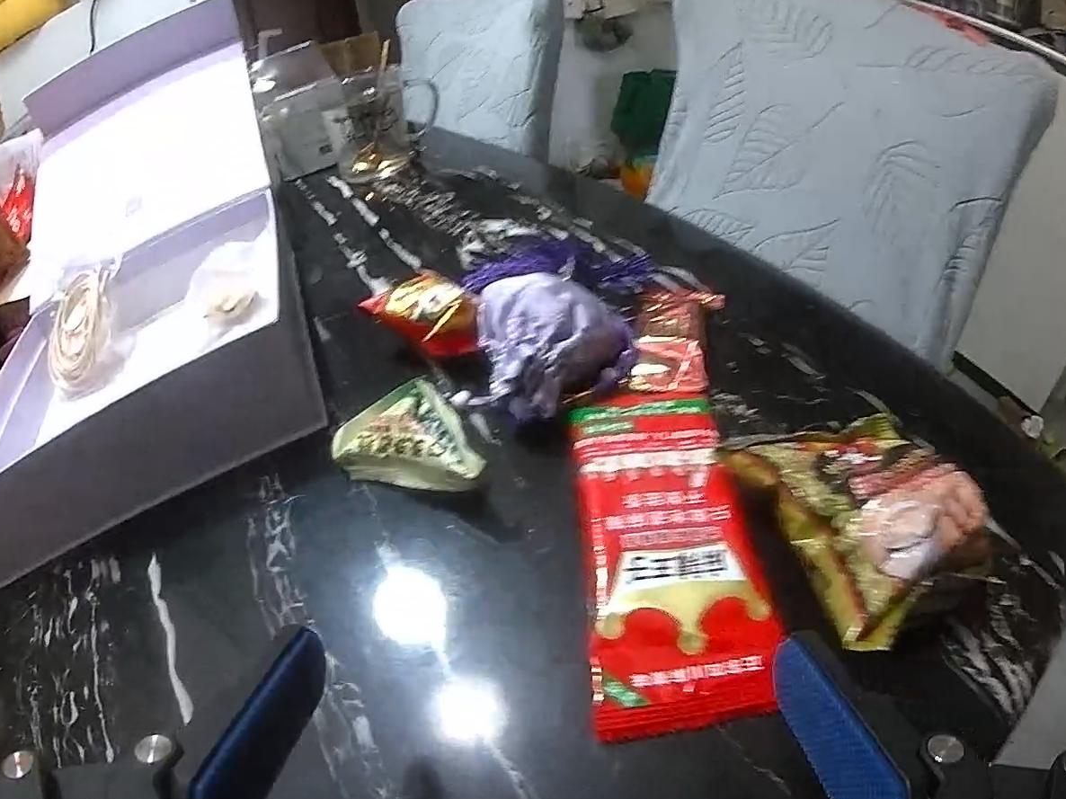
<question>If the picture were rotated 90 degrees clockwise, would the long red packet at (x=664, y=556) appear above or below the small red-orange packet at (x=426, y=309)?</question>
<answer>below</answer>
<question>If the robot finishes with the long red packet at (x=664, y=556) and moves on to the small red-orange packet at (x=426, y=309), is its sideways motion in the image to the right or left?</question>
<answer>left</answer>
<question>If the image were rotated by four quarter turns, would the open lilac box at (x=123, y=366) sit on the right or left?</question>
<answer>left</answer>
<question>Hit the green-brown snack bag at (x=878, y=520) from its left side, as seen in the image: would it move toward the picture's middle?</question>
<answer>no</answer>
